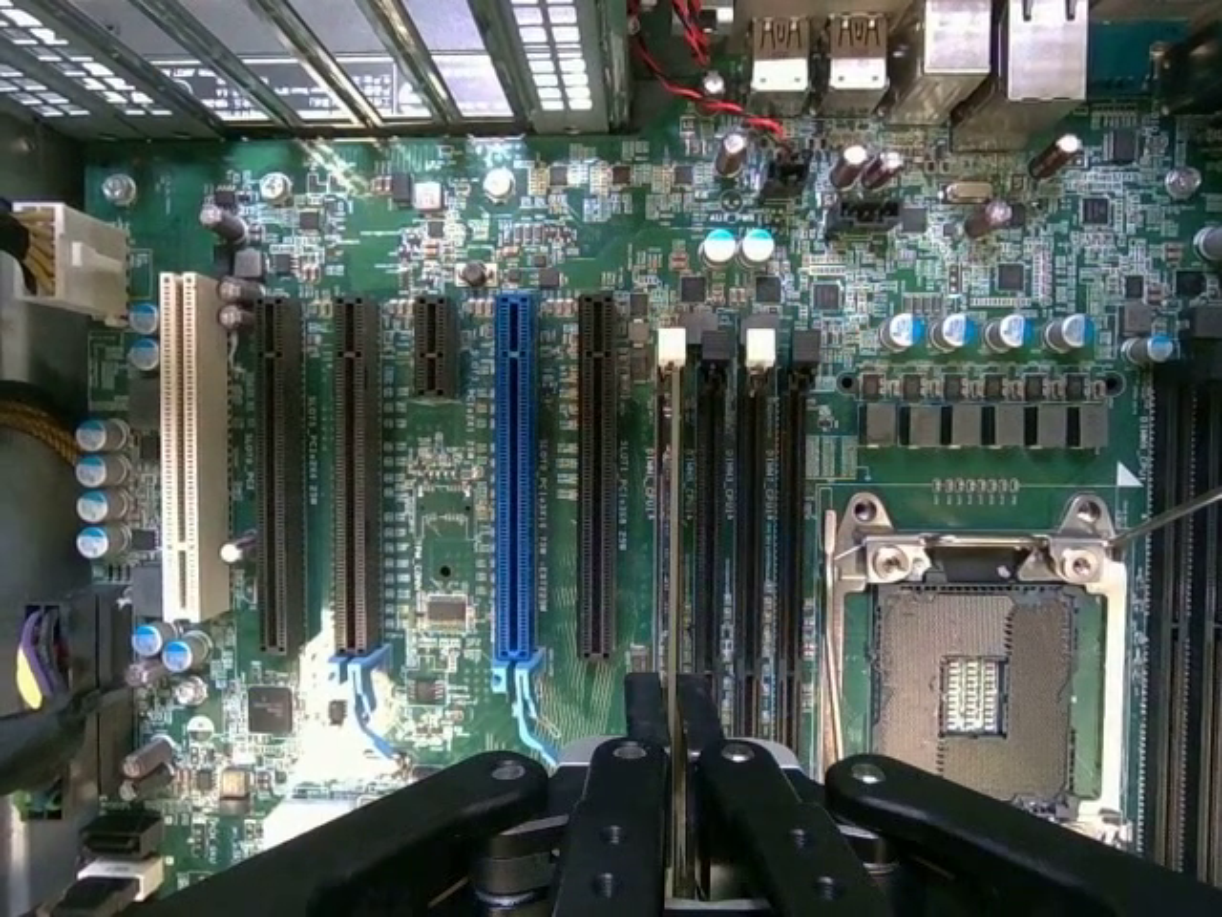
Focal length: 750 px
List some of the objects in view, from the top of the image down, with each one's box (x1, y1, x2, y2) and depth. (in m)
red wire: [634, 36, 785, 139], 0.174 m
green motherboard: [88, 103, 1222, 886], 0.189 m
white plastic connector: [13, 203, 128, 323], 0.177 m
white plastic connector: [160, 273, 231, 623], 0.181 m
white plastic connector: [657, 327, 687, 369], 0.174 m
white plastic connector: [745, 327, 777, 373], 0.173 m
white plastic connector: [76, 856, 164, 902], 0.197 m

